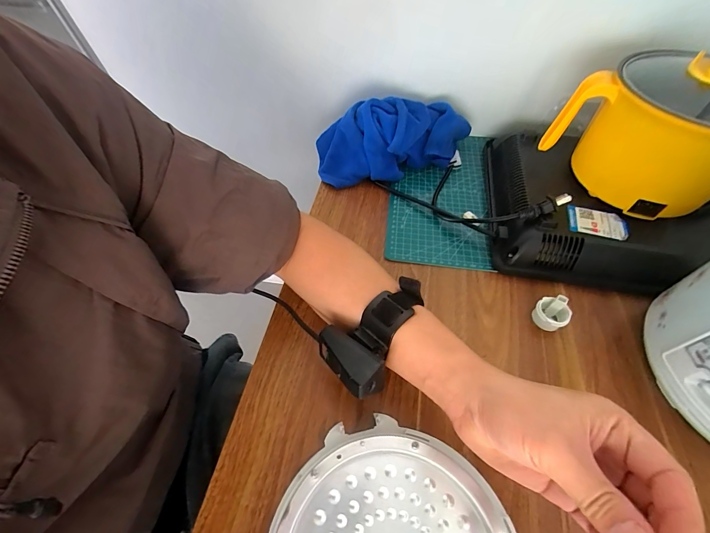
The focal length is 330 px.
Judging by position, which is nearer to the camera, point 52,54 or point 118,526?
point 52,54

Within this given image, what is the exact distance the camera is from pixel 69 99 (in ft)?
0.61

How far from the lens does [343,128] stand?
0.51 m

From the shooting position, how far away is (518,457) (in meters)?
0.21

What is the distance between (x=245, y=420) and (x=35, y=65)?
299mm

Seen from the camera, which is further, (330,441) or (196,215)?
(330,441)

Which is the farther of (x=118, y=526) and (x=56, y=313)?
(x=118, y=526)

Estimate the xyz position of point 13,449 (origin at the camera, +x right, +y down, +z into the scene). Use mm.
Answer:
(-197, 106, 190)

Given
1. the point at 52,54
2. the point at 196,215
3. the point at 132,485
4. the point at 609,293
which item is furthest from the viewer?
the point at 609,293

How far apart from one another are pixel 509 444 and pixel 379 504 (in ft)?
0.42

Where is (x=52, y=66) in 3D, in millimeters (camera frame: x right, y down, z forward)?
(-169, -112, 184)

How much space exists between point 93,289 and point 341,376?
0.617ft

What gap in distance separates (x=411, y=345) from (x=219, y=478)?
0.21 m

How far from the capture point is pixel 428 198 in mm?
503

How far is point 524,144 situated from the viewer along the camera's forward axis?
1.654 feet

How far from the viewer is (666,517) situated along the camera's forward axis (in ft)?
0.54

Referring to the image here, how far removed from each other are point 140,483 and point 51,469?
3.30 inches

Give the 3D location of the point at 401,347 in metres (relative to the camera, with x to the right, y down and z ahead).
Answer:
(0.040, 0.069, 0.283)

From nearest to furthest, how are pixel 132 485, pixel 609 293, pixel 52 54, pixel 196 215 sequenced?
1. pixel 52 54
2. pixel 196 215
3. pixel 132 485
4. pixel 609 293

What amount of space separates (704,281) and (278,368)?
420 millimetres

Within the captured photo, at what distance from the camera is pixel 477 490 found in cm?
27.5

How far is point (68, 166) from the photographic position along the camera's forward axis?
18.5cm

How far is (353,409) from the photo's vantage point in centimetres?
32.6
